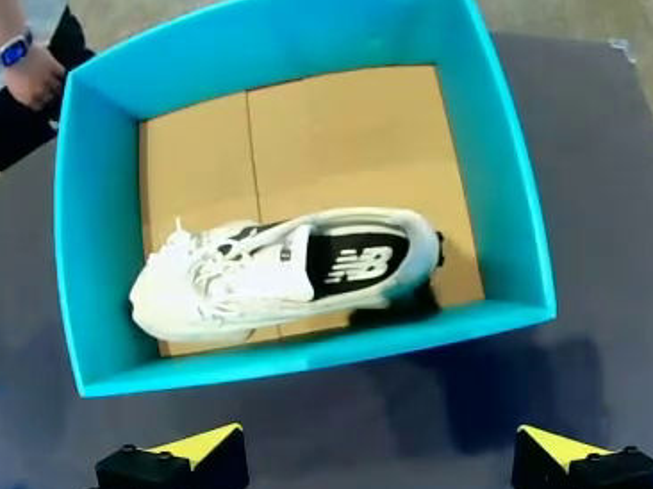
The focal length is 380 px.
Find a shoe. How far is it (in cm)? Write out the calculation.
Pixel: (227, 281)
Edges: (281, 223), (290, 321)
Size in pixels = √((290 − 281)² + (321 − 223)²) = 98 px
Physical size ≈ 7.2 cm
Depth = focal length × physical size ÷ size in pixels = 380 × 7.2 ÷ 98 = 27.9 cm
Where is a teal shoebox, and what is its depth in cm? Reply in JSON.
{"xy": [370, 18], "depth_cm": 27.6}
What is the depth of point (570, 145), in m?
0.377
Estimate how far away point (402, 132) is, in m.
0.365
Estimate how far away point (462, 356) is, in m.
0.376
